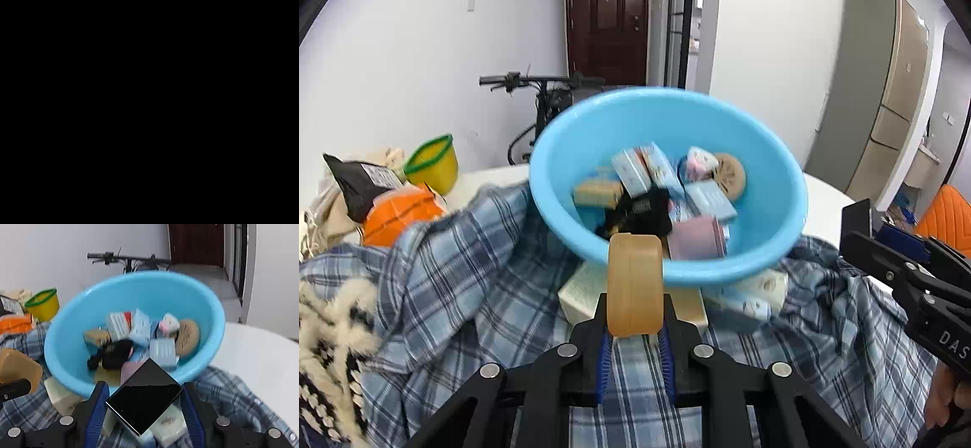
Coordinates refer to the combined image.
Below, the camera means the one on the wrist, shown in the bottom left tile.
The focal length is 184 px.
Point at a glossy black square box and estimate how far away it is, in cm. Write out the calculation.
Position in the image: (145, 403)
Edges: (127, 380), (162, 414)
Size in pixels = √((162 - 127)² + (414 - 380)²) = 49 px
Physical size ≈ 3.1 cm
Distance from the camera = focal length · physical size / size in pixels = 184 · 3.1 / 49 = 11.6 cm
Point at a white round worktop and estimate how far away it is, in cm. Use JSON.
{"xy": [278, 360], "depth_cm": 34.2}
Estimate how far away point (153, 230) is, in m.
2.557
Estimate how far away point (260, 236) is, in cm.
101.1
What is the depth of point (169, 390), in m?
0.114
